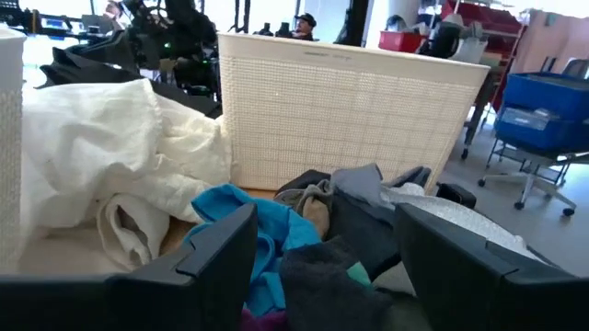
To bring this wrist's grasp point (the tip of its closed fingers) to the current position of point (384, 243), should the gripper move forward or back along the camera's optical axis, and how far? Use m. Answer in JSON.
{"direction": "forward", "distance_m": 0.150}

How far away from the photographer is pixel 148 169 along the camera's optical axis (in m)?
0.30

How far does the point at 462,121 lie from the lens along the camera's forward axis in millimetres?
418

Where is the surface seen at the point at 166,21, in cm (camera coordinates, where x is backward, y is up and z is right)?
(-56.4, 28.2, -25.0)

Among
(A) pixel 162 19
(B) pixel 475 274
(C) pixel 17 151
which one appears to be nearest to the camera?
(B) pixel 475 274

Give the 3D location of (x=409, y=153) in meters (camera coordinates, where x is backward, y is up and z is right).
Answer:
(-0.440, 0.024, 0.167)

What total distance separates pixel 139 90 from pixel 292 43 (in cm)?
19.1

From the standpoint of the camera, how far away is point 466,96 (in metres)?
0.40

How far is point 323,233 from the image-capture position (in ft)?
0.91

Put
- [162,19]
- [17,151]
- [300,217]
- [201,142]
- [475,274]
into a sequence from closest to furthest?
[475,274] → [17,151] → [300,217] → [201,142] → [162,19]

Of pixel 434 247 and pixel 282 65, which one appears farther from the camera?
pixel 282 65

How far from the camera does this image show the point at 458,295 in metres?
0.07

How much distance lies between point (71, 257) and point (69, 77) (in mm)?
378

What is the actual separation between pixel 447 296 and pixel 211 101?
25.80 inches

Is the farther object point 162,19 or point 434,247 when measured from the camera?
point 162,19

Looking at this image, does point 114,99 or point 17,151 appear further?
point 114,99

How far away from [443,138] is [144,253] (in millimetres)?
406

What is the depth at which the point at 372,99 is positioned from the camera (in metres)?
0.40

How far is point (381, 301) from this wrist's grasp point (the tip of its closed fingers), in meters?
0.12

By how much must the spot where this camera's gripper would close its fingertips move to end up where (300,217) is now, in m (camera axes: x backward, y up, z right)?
(-0.154, -0.023, -0.007)

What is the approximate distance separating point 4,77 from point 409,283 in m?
0.27

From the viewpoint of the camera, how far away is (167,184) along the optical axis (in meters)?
0.32

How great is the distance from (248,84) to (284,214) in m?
0.21

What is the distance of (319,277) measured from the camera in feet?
0.64

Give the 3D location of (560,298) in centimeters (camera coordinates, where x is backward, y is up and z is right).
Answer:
(-4.5, -2.0, 4.0)

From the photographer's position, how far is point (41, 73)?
1.806 feet

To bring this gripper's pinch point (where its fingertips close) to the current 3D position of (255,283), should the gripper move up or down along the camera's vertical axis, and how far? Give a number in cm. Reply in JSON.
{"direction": "down", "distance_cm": 7.4}
